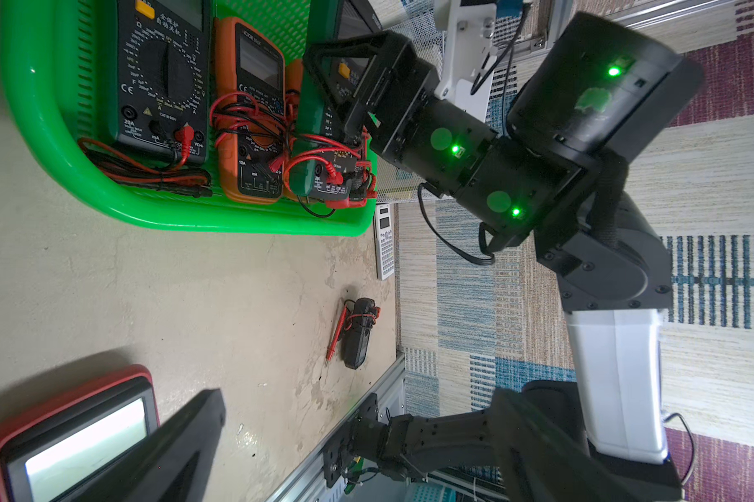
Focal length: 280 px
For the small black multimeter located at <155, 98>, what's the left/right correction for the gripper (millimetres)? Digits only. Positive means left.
163
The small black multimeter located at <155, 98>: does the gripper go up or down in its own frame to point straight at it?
up
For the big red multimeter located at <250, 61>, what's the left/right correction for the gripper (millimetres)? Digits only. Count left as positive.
111
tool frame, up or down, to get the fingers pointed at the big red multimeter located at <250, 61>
up
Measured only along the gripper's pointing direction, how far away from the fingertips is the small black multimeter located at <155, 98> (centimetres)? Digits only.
18.9
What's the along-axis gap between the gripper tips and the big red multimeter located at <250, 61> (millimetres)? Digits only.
277
